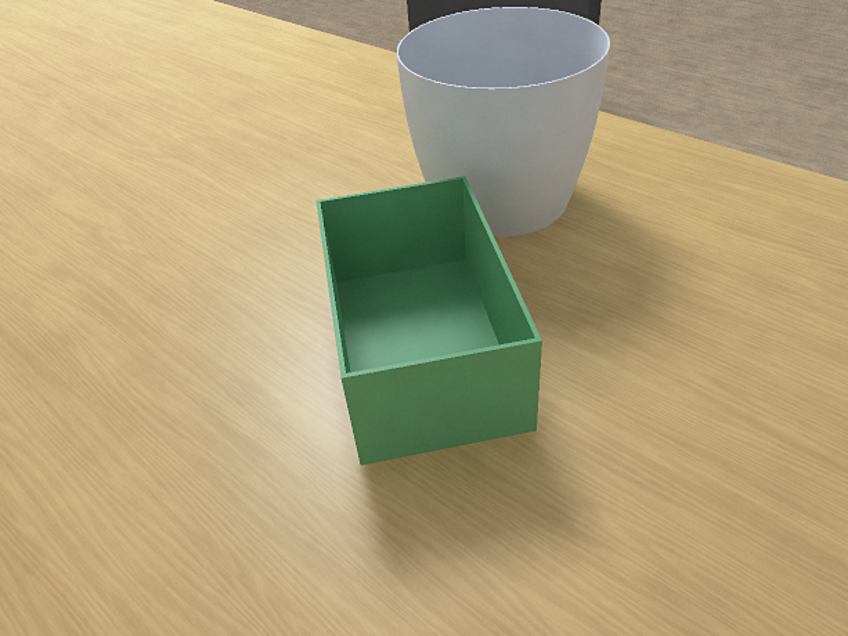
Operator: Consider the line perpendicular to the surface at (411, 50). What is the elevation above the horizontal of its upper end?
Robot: 1 deg
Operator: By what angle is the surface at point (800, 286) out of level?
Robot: 0 deg
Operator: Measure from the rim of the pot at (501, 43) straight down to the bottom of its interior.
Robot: 0.108 meters
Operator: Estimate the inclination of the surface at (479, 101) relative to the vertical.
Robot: 1 deg
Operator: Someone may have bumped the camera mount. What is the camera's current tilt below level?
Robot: 42 deg
